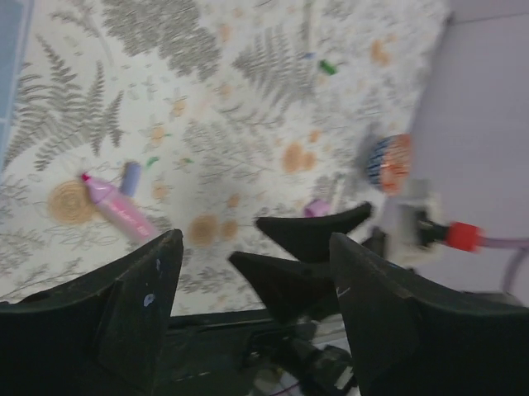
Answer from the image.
Distance from the fingertips to the lilac-pink cap @ <318, 208>: 38.9 centimeters.
Laterally, the pink pen @ <114, 205> lies away from the gripper tips by 12.7 centimeters left.
The approach-axis offset between the TCP and the pink pen @ <114, 205> is 9.8 centimeters.
